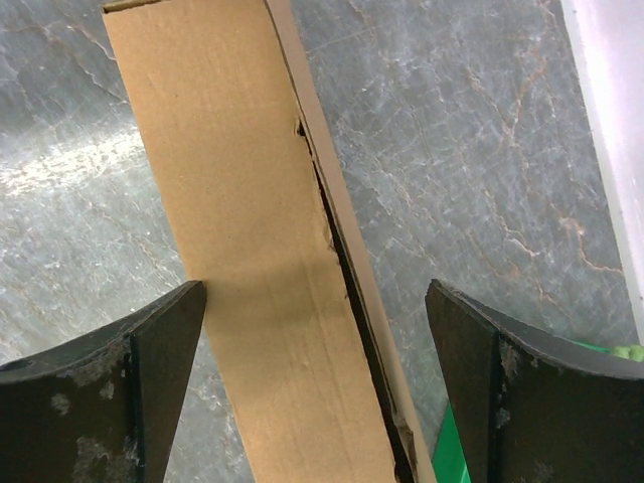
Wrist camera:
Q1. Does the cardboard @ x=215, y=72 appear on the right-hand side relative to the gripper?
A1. No

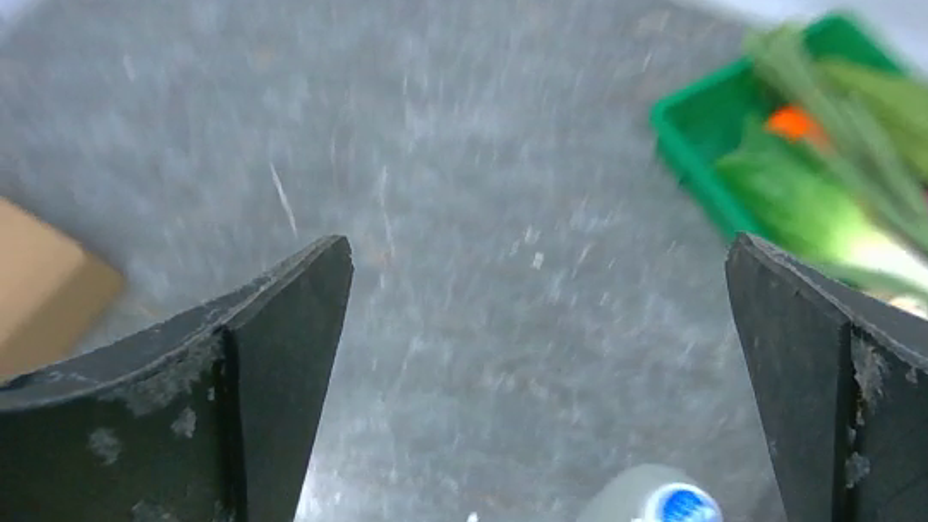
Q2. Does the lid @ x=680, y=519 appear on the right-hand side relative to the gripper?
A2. Yes

